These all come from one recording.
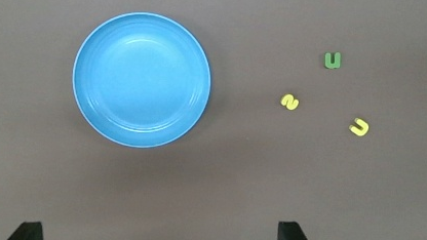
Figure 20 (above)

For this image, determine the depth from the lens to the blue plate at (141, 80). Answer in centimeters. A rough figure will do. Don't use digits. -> Fifty-nine centimetres
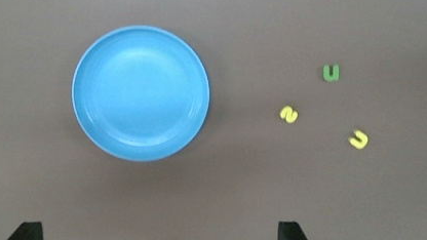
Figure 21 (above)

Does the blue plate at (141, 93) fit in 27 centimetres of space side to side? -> Yes
